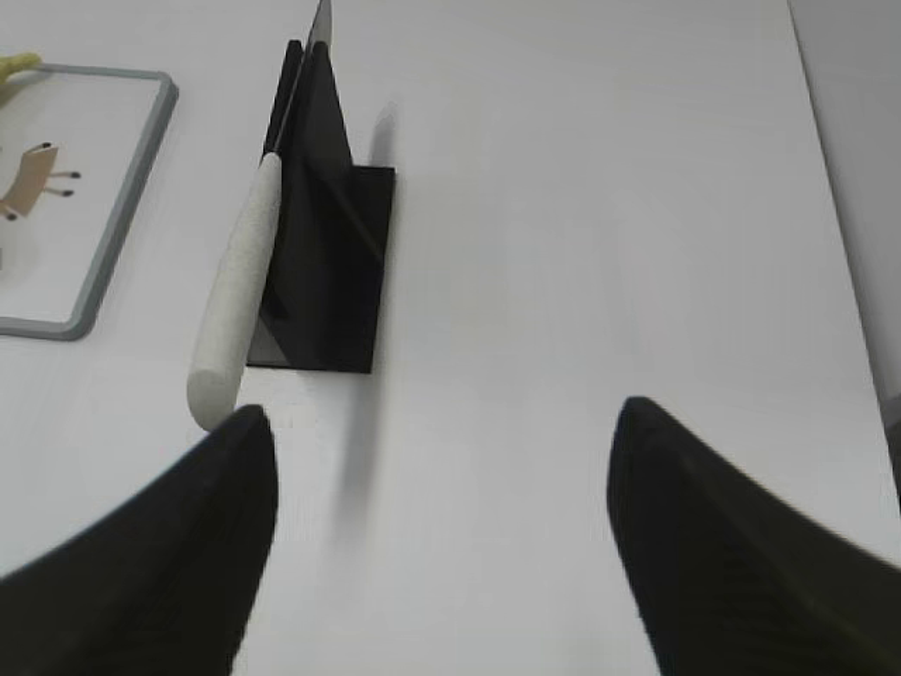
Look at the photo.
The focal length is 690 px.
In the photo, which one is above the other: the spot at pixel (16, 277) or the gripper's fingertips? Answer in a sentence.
In the photo, the spot at pixel (16, 277) is above the gripper's fingertips.
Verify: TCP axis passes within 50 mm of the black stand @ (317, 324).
No.
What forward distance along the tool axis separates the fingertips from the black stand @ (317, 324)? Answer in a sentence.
The fingertips would draw even with the black stand @ (317, 324) after a forward move of 274 mm.
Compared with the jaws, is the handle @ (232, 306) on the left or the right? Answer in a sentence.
Compared with the jaws, the handle @ (232, 306) is off to the left.
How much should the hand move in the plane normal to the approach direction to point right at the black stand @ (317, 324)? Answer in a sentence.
To center the black stand @ (317, 324) on the tool axis, the gripper moves 72 mm left and 104 mm down.
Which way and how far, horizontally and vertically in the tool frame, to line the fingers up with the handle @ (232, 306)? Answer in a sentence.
The alignment correction needed for the handle @ (232, 306) in the tool frame is 85 mm left and 43 mm down.
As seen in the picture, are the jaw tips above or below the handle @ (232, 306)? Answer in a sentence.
The jaw tips appear below the handle @ (232, 306) in the picture.
